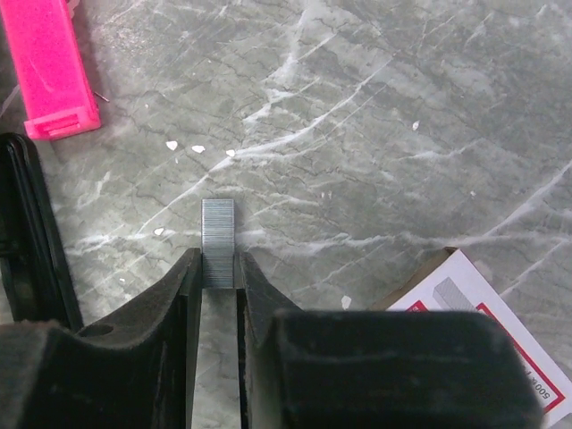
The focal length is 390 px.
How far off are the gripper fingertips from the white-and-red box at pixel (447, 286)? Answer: 3.3 in
